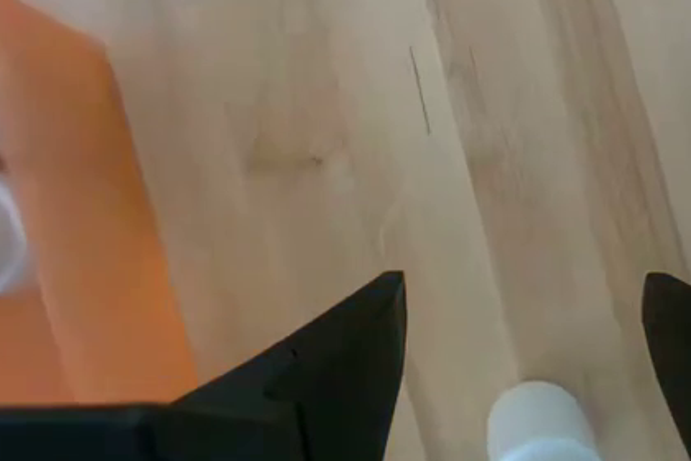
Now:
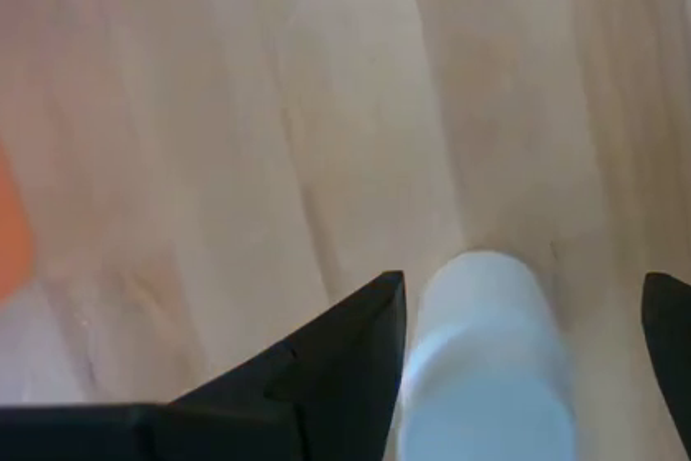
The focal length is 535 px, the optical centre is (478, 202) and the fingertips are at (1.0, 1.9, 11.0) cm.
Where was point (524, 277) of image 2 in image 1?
[566, 401]
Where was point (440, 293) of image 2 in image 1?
[502, 419]
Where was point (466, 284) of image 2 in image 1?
[522, 410]
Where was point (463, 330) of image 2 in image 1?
[530, 453]
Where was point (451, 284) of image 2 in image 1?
[510, 410]
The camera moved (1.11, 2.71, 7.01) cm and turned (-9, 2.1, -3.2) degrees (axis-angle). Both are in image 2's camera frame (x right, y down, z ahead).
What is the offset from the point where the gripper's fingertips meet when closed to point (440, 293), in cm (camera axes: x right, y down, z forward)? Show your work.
In image 1: (502, 419)
Lens distortion: small
Without the rotation = (502, 419) rotated by (9, -2.1, 3.2) degrees = (472, 327)
Disparity in y = 327 - 293 = 34 px
Pixels from centre = 327 - 202 = 125 px
Depth = (focal length × move down - pixels from centre × move ahead) / disparity = (535 × 2.71 - 125 × 7.01) / 34 = (1449.85 - 876.25) / 34 = 573.6 / 34 = 16.9 cm
Right of the camera = (x - centre x) × depth / focal length = (440 - 478) × 16.9 / 535 = -1.2 cm
Down from the camera = (y - centre y) × depth / focal length = (293 - 202) × 16.9 / 535 = 2.9 cm
From the fingertips = (right, down, depth) - fingertips = (-1.2, 2.9, 16.9) - (1.0, 1.9, 11.0) = (-2.2, 1.0, 5.9) cm
Between the fingers? no
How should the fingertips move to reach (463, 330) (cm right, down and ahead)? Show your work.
In image 1: (530, 453)
Lens distortion: small
Without the rotation = (530, 453) rotated by (9, -2.1, 3.2) degrees = (497, 358)
Disparity in x = 497 - 463 = 34 px
Pixels from centre = 497 - 478 = 19 px
Depth = (focal length × move right - pixels from centre × move ahead) / disparity = (535 × 1.11 - 19 × 7.01) / 34 = (593.85 - 133.19) / 34 = 460.66 / 34 = 13.5 cm
Right of the camera = (x - centre x) × depth / focal length = (463 - 478) × 13.5 / 535 = -0.4 cm
Down from the camera = (y - centre y) × depth / focal length = (330 - 202) × 13.5 / 535 = 3.2 cm
From the fingertips = (right, down, depth) - fingertips = (-0.4, 3.2, 13.5) - (1.0, 1.9, 11.0) = (-1.4, 1.3, 2.5) cm
Between the fingers? no
